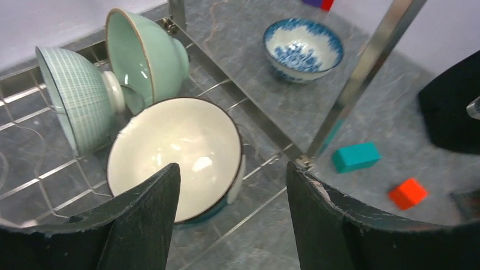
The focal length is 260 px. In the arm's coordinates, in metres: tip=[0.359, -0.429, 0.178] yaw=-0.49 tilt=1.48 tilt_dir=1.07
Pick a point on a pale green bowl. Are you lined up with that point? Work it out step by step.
Pale green bowl: pixel (150, 62)
Going straight down, the gripper lands at: (229, 201)
Offset right in the image ≈ -0.073 m
Offset up in the image ≈ 0.120 m
Image right, in the arm's axes = (cos(yaw), sin(yaw)) = (cos(-0.49), sin(-0.49)) = (0.882, -0.471)
Image up, in the arm's axes = (-sin(yaw), cos(yaw)) = (0.471, 0.882)
Move = offset right × image right + offset up × image up = -0.073 × (0.882, -0.471) + 0.120 × (0.471, 0.882) = (-0.008, 0.140) m
Target = tip + move = (0.359, -0.429) + (-0.008, 0.140) = (0.351, -0.289) m
Length of the move = √((-0.008)² + 0.140²) = 0.140 m
Lined up (within 0.02 m)? 0.140 ≥ 0.02, so no
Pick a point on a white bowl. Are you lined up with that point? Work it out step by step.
White bowl: pixel (183, 132)
Going straight down, the gripper lands at: (229, 201)
Offset right in the image ≈ -0.042 m
Offset up in the image ≈ 0.068 m
Image right, in the arm's axes = (cos(yaw), sin(yaw)) = (cos(-0.49), sin(-0.49)) = (0.882, -0.471)
Image up, in the arm's axes = (-sin(yaw), cos(yaw)) = (0.471, 0.882)
Move = offset right × image right + offset up × image up = -0.042 × (0.882, -0.471) + 0.068 × (0.471, 0.882) = (-0.005, 0.080) m
Target = tip + move = (0.359, -0.429) + (-0.005, 0.080) = (0.354, -0.349) m
Length of the move = √((-0.005)² + 0.080²) = 0.080 m
Lined up (within 0.02 m)? 0.080 ≥ 0.02, so no
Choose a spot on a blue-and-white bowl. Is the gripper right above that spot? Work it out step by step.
Blue-and-white bowl: pixel (303, 45)
Going straight down, the gripper lands at: (229, 201)
Offset right in the image ≈ 0.123 m
Offset up in the image ≈ 0.292 m
Image right, in the arm's axes = (cos(yaw), sin(yaw)) = (cos(-0.49), sin(-0.49)) = (0.882, -0.471)
Image up, in the arm's axes = (-sin(yaw), cos(yaw)) = (0.471, 0.882)
Move = offset right × image right + offset up × image up = 0.123 × (0.882, -0.471) + 0.292 × (0.471, 0.882) = (0.246, 0.200) m
Target = tip + move = (0.359, -0.429) + (0.246, 0.200) = (0.605, -0.229) m
Length of the move = √(0.246² + 0.200²) = 0.317 m
Lined up (within 0.02 m)? 0.317 ≥ 0.02, so no
